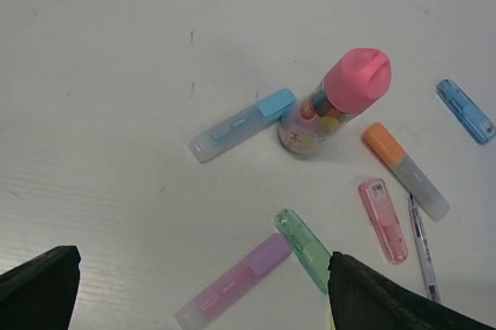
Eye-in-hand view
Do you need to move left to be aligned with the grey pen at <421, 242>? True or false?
false

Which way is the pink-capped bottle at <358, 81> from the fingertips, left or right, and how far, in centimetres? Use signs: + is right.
10.3

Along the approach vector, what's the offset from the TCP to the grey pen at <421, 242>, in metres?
0.184

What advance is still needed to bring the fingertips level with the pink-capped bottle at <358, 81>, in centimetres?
19.6

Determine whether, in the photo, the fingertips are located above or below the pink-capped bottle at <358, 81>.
below

